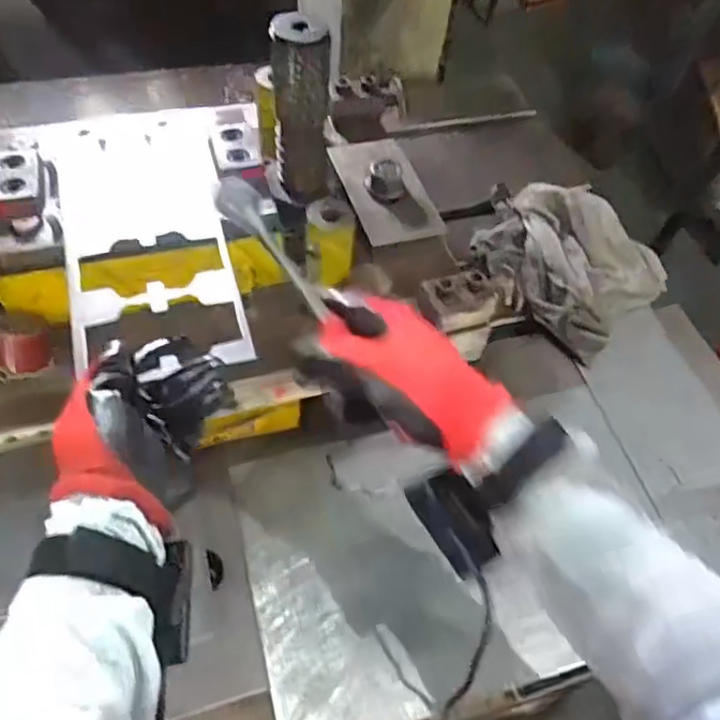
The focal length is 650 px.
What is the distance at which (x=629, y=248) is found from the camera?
0.807 metres

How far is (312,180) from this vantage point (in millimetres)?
594

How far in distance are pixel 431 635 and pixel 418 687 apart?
0.201ft

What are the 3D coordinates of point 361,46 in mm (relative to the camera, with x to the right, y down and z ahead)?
(2, -473, 977)

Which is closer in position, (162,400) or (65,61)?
(162,400)

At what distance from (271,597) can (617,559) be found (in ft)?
1.062

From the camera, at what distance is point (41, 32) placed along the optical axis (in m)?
2.054

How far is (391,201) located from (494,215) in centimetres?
28.2

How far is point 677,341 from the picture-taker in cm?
79.9

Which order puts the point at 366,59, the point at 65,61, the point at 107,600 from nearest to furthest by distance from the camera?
the point at 107,600
the point at 366,59
the point at 65,61

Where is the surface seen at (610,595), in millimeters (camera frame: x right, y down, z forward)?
(133, 125, 344)

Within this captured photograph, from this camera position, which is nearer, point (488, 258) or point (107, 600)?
point (107, 600)

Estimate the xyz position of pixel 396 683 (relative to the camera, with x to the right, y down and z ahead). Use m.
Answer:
(0.031, 0.269, 0.539)

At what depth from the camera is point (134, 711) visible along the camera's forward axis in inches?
12.71

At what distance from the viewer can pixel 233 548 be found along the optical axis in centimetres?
59.9

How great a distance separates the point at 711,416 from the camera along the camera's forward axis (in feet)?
2.368

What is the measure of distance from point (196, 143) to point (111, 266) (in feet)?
0.457

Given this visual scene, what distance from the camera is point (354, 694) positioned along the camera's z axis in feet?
1.738

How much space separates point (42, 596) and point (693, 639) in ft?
1.071

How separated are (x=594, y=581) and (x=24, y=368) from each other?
0.447 m

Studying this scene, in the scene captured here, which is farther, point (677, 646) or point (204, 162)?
point (204, 162)

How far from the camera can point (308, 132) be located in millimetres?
546

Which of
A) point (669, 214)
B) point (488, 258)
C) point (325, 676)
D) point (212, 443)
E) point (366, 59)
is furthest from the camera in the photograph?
point (669, 214)
